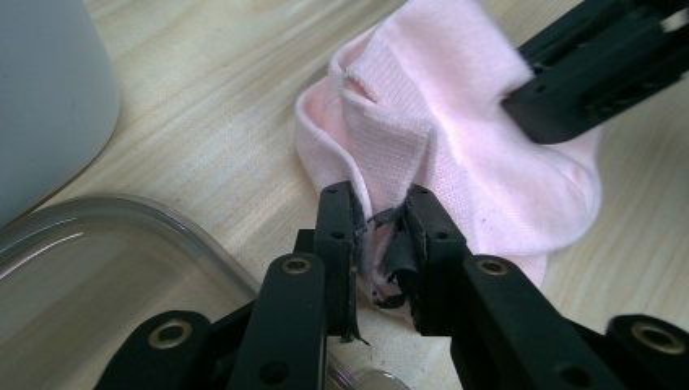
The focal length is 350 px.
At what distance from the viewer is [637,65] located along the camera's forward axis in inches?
3.63

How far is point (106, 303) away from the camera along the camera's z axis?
3.77 inches

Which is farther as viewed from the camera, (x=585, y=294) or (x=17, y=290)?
(x=585, y=294)

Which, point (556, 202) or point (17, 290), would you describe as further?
point (556, 202)

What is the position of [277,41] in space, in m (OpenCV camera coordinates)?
(-0.026, -0.059, 0.135)

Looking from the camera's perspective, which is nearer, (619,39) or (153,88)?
(619,39)

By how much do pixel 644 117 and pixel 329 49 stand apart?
15.4 centimetres

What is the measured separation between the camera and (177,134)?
115 mm

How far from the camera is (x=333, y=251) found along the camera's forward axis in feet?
0.223

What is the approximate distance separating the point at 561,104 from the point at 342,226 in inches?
3.01

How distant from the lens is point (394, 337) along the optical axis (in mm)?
110

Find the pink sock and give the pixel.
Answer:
(439, 153)

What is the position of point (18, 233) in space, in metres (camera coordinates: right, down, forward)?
(-0.087, 0.010, 0.093)

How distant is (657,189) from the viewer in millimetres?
154

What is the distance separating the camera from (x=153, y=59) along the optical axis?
0.122m

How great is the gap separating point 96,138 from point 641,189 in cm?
20.7

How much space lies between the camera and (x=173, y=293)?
10.0 cm

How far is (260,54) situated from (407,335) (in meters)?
0.112
